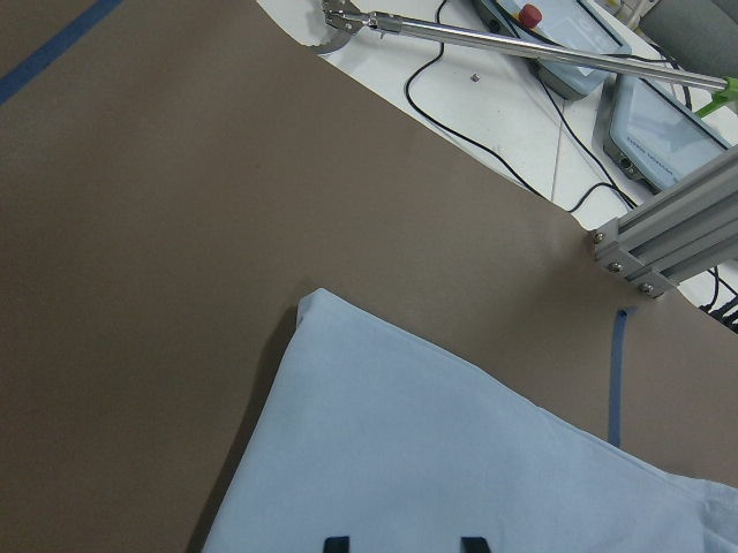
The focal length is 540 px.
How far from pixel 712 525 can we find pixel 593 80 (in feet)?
1.874

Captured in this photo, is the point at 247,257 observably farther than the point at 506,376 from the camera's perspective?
No

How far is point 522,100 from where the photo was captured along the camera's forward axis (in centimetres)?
67.2

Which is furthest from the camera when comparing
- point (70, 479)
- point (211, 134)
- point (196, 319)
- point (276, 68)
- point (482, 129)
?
point (482, 129)

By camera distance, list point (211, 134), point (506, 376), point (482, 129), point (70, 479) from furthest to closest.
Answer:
point (482, 129) > point (506, 376) > point (211, 134) > point (70, 479)

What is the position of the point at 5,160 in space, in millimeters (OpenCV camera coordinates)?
(-167, -54, 244)

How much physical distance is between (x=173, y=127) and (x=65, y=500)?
19.1cm

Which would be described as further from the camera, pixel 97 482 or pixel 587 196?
pixel 587 196

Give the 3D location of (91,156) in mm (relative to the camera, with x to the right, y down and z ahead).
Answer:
(-137, -61, 265)

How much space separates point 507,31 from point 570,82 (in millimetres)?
104

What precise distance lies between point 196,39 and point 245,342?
196 millimetres

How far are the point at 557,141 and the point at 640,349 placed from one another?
0.355 metres

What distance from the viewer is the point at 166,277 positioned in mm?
256

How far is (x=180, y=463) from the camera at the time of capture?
223 millimetres

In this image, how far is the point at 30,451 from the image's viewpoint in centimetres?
20.2

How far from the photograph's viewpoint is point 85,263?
24.1cm

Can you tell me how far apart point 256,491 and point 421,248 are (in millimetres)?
176

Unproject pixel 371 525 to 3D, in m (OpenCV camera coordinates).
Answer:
(0.001, 0.114, 0.248)

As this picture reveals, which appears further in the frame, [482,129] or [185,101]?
[482,129]

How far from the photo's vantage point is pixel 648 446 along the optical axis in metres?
0.356

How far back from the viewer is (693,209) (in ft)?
1.147

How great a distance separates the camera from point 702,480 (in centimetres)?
36.4

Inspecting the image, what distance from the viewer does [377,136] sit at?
36.6 cm
